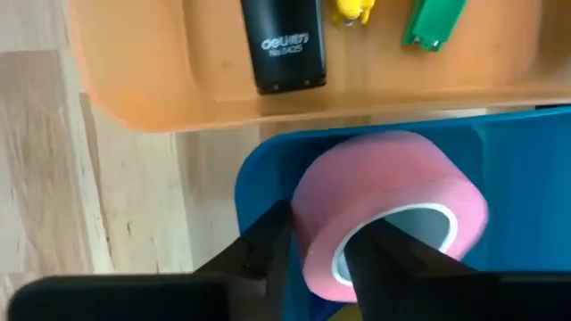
[request] so is the blue tray located at (517, 169) left of the tool tip or what
Return JSON.
[reply] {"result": false}
[request] Lateral offset direction of the pink tape roll located at (393, 196) relative to the TCP: left or right? Return JSON.
[reply] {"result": "right"}
[request] How far ahead of your fingertips is the blue tray located at (517, 169), counting only the way the gripper faces? Answer in inches. Return JSON.
[reply] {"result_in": 1.4}
